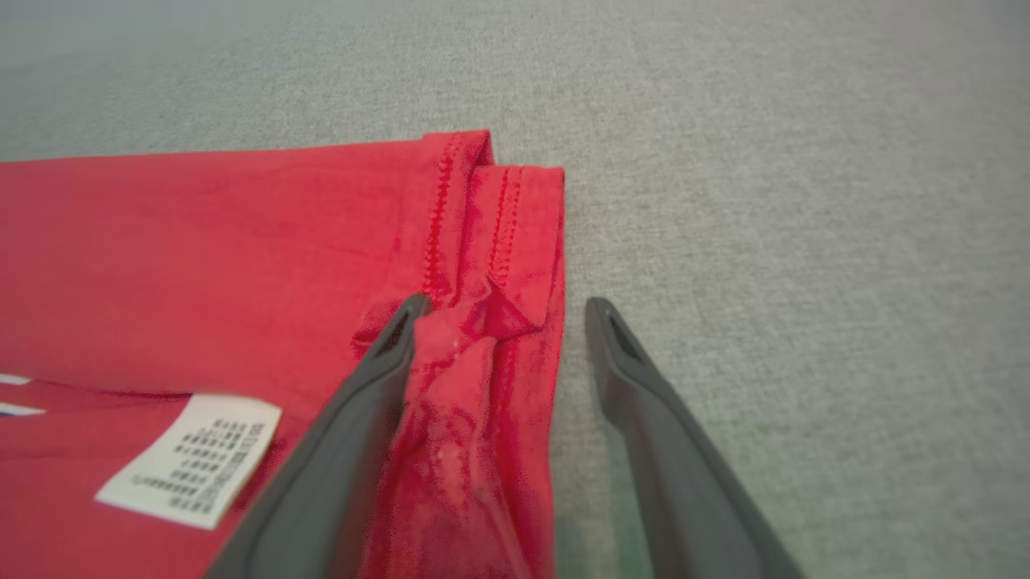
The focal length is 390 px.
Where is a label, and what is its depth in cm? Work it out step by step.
Location: (180, 481)
Endpoints: (153, 515), (235, 397)
Size in pixels = √((235 - 153)² + (515 - 397)²) = 144 px
Real size ≈ 3.0 cm
Distance from the camera = focal length × real size / size in pixels = 390 × 3.0 / 144 = 8.1 cm
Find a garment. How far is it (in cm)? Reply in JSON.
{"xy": [212, 270], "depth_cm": 11.9}
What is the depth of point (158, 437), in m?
0.09
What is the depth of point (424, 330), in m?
0.09
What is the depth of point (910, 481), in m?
0.08
